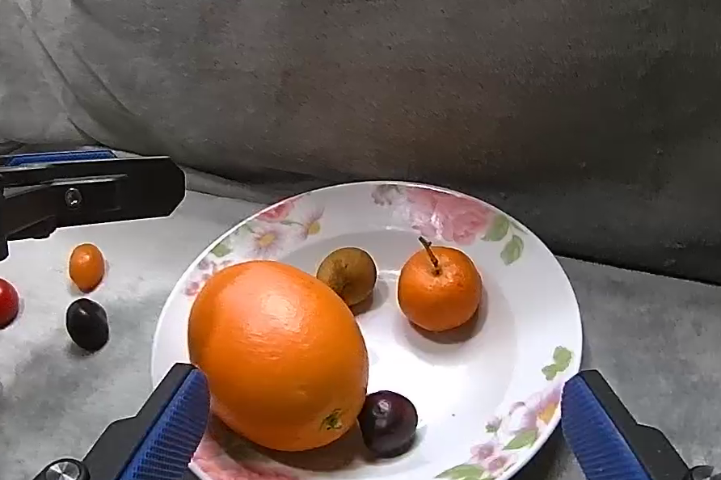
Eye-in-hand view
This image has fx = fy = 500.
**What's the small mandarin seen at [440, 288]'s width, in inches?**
Roughly 1.5 inches.

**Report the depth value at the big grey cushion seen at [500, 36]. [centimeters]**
Roughly 19.7 centimeters.

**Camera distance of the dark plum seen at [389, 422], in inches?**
Roughly 6.9 inches.

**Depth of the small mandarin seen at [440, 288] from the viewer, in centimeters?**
Roughly 20.8 centimeters.

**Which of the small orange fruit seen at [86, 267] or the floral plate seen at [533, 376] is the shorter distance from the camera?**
The floral plate.

